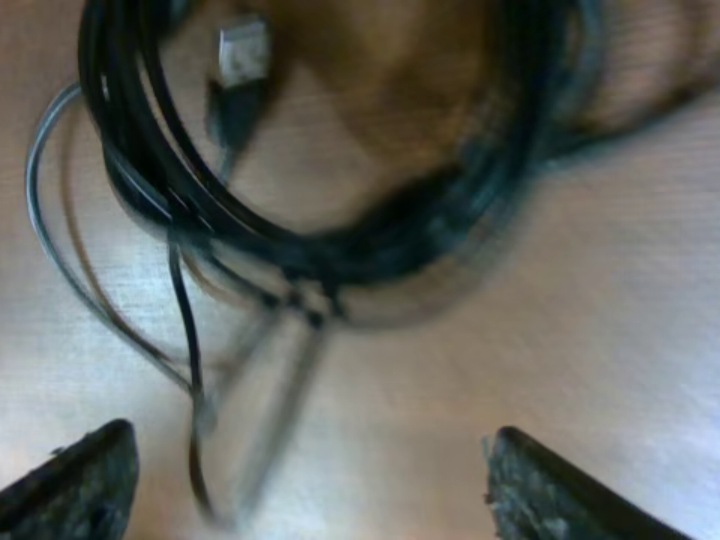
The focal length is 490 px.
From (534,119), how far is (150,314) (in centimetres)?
14.2

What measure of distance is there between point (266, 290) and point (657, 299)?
106 millimetres

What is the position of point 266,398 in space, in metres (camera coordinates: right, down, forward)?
(-0.035, 0.048, 0.179)

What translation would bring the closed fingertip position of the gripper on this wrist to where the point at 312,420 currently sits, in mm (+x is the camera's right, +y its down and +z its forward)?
(-9, 21, 84)

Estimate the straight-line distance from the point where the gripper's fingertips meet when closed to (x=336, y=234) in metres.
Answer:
0.062

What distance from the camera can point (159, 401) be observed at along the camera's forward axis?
19.9 cm

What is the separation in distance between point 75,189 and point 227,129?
0.215 feet

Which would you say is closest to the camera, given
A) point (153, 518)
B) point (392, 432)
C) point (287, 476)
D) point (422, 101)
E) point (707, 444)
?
point (422, 101)

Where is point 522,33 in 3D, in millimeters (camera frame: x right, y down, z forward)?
(33, -49, 103)

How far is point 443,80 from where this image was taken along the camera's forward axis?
0.366ft

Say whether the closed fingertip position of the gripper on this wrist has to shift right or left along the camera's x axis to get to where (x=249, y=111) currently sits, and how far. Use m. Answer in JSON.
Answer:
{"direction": "left", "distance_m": 0.021}

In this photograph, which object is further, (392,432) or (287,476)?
(287,476)

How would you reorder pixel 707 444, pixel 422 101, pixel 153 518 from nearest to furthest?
pixel 422 101, pixel 707 444, pixel 153 518

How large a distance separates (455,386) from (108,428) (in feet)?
0.335

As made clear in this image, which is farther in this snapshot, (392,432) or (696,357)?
(392,432)

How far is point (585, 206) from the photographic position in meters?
0.117

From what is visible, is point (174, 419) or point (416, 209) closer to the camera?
point (416, 209)

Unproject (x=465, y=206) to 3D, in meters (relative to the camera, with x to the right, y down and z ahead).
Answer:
(0.026, -0.016, 0.124)

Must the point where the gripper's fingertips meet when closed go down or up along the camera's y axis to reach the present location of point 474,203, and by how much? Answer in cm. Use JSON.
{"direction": "up", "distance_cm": 5.1}

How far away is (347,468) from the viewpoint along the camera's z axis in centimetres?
18.6

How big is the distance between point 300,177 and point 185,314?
0.073 m

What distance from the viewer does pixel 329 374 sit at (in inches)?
6.49

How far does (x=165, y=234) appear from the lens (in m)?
0.155

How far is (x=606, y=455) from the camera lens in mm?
150

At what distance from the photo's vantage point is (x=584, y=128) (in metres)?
0.109

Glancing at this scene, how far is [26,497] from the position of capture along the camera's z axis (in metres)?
0.059

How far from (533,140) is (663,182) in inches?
1.13
